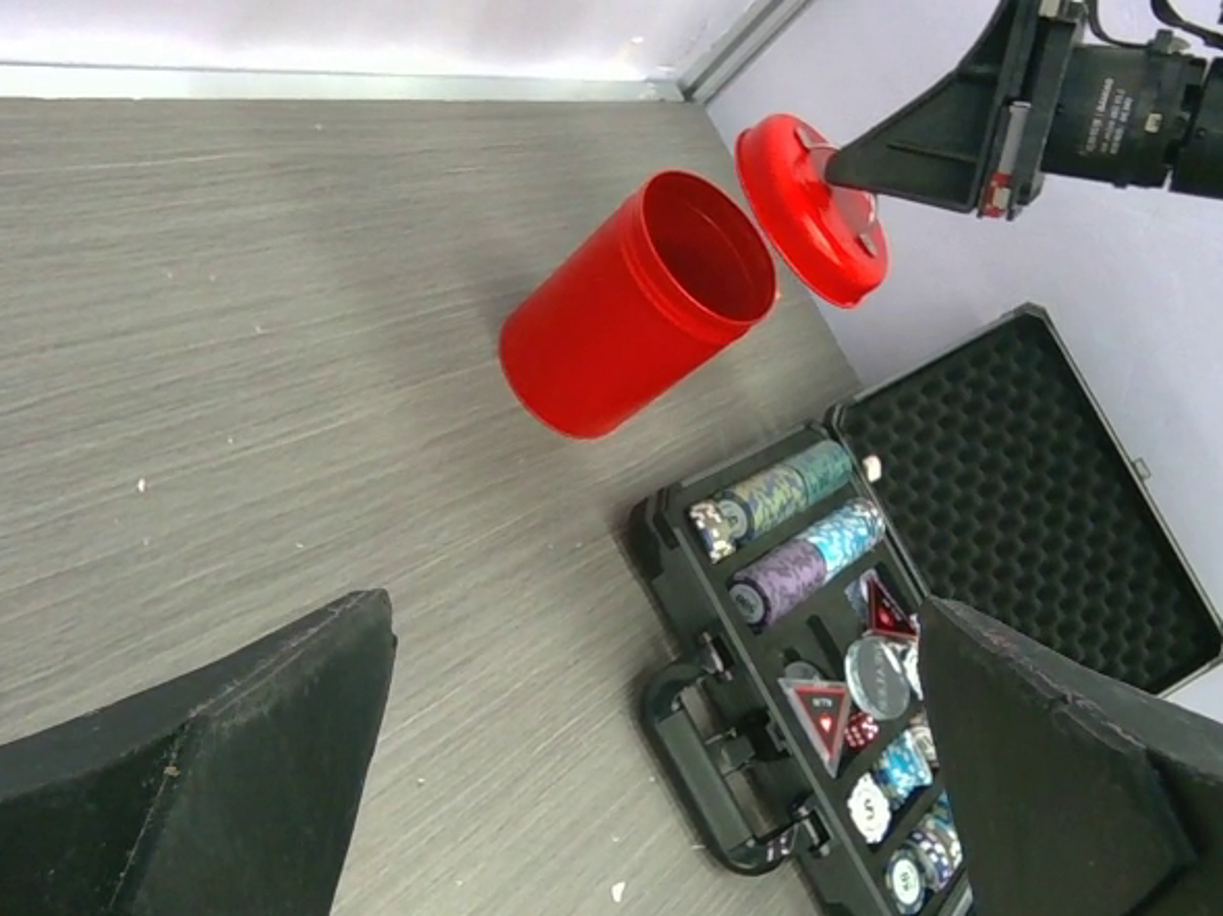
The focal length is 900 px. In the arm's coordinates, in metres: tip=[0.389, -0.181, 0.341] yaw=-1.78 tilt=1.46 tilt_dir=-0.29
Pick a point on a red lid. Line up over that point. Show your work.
Red lid: pixel (817, 218)
Spot straight below the gripper: (180, 874)
Offset right in the image ≈ 0.161 m
Offset up in the image ≈ 0.291 m
Image right, in the arm's axes = (cos(yaw), sin(yaw)) = (cos(-1.78), sin(-1.78)) = (-0.208, -0.978)
Image up, in the arm's axes = (-sin(yaw), cos(yaw)) = (0.978, -0.208)
Move = offset right · image right + offset up · image up = 0.161 · (-0.208, -0.978) + 0.291 · (0.978, -0.208) = (0.251, -0.218) m
Target = tip + move = (0.389, -0.181) + (0.251, -0.218) = (0.640, -0.399) m
Distance to move = √(0.251² + (-0.218)²) = 0.332 m
Lined up to begin with (within 0.02 m)? 0.332 ≥ 0.02, so no
